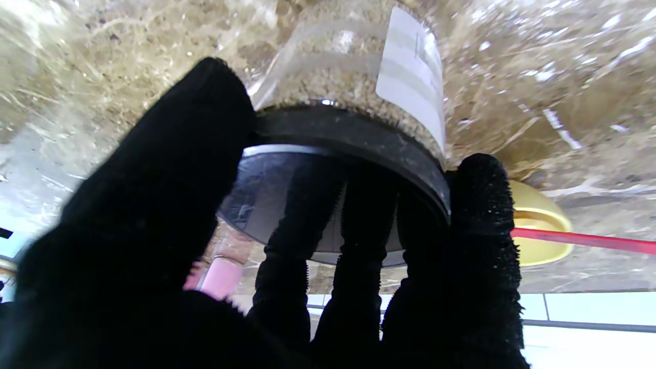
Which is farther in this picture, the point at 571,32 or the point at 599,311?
the point at 599,311

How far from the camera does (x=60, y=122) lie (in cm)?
24.3

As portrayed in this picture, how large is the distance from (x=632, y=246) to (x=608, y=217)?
8.5 centimetres

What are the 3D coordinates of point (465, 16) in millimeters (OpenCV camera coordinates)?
(59, -76, 123)

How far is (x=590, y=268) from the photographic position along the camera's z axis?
32.2 centimetres

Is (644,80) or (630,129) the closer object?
(644,80)

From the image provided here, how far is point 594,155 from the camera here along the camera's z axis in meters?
0.172

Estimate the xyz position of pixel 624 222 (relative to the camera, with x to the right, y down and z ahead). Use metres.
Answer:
(0.236, 0.027, 0.221)

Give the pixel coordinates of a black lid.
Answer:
[353,139]

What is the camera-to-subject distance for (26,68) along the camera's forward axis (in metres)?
0.194

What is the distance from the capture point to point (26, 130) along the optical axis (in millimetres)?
265

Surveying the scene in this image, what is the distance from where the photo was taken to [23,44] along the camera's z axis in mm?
178

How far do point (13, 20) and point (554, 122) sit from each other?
12.86 inches

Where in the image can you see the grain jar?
[349, 66]

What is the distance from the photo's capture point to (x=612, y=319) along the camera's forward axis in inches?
13.92

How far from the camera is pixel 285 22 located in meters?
0.139

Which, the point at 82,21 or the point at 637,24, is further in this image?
the point at 82,21

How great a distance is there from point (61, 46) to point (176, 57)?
0.265ft

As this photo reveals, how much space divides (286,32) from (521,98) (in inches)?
5.09
